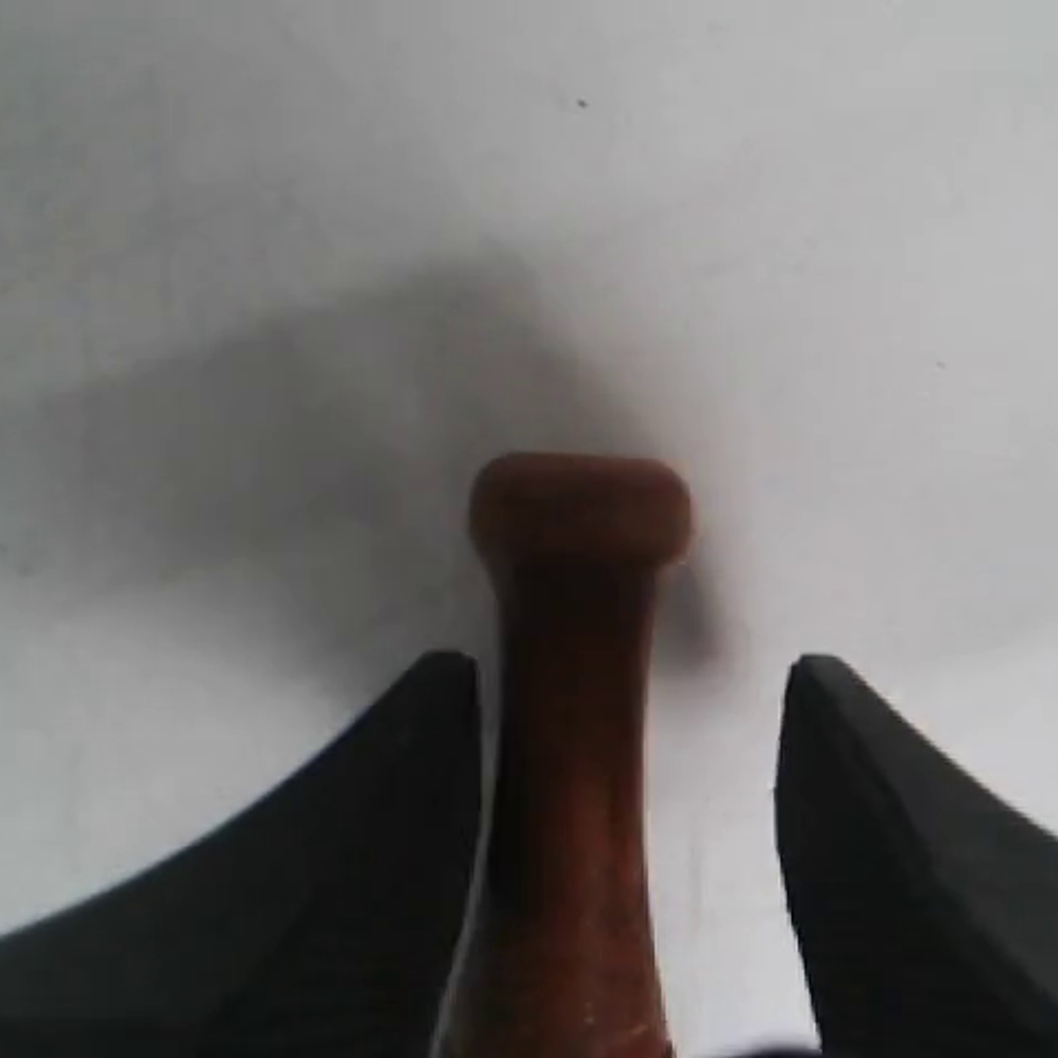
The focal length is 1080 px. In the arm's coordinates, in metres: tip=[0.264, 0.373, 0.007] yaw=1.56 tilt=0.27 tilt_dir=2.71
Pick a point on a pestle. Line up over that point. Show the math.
Pestle: pixel (571, 664)
Going straight down, the gripper lands at: (631, 790)
Error right in the picture ~ -0.007 m
Error up in the picture ~ 0.016 m
Picture right, in the arm's axes = (cos(yaw), sin(yaw)) = (cos(1.56), sin(1.56)) = (0.011, 1.000)
Picture up, in the arm's axes = (-sin(yaw), cos(yaw)) = (-1.000, 0.011)
Move = error right * picture right + error up * picture up = -0.007 * (0.011, 1.000) + 0.016 * (-1.000, 0.011) = (-0.016, -0.007) m
New position = tip + move = (0.264, 0.373) + (-0.016, -0.007) = (0.248, 0.366) m
Length of the move = sqrt((-0.016)**2 + (-0.007)**2) = 0.017 m
Lined up to begin with (within 0.02 m)? 0.017 < 0.02, so yes
